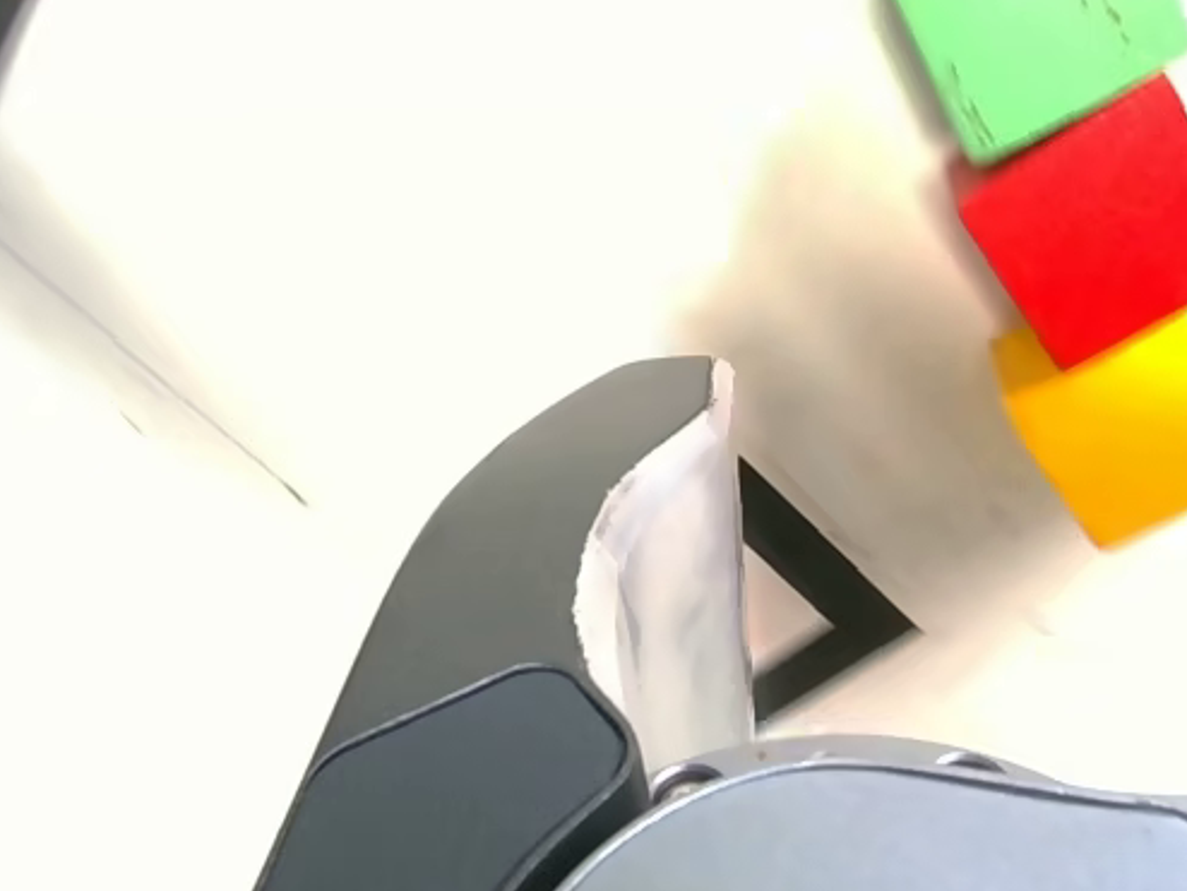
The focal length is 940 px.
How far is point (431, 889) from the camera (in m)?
0.06
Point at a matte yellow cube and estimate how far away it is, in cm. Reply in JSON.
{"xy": [1142, 431], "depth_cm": 18.4}
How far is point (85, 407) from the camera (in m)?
0.27
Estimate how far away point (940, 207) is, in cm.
20.9
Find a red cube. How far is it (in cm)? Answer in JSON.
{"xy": [1104, 226], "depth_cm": 16.6}
